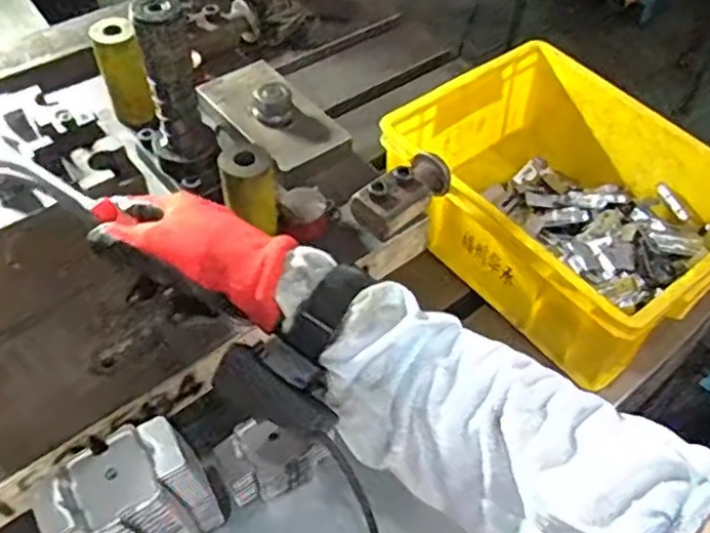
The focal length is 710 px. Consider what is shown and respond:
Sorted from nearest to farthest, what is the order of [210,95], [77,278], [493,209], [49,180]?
[49,180], [77,278], [493,209], [210,95]

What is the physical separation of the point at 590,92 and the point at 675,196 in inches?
6.14

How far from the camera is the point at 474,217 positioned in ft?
2.23

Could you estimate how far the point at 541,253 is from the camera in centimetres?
63.0

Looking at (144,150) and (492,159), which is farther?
(492,159)

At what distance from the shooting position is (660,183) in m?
0.77

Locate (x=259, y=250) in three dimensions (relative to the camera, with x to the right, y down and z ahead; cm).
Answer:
(-5.4, -0.9, 41.3)

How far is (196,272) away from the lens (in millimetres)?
415

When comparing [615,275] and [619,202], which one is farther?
[619,202]

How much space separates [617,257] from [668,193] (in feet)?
0.40

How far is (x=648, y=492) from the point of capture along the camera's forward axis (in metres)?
0.30

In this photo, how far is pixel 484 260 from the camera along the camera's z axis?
0.72 metres

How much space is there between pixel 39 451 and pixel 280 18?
71.2 centimetres

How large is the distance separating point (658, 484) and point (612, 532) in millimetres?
29

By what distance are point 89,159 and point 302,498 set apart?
32.7cm

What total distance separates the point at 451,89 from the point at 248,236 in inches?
16.71

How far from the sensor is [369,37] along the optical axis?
3.485 feet

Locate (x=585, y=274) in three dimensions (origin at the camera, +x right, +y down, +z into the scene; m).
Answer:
(0.232, 0.008, 0.692)

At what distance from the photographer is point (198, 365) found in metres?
0.56

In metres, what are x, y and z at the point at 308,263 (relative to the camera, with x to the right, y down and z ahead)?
(-0.025, -0.002, 0.408)

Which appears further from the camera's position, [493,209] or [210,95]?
[210,95]

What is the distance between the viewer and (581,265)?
0.70 meters

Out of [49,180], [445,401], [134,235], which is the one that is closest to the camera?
[445,401]
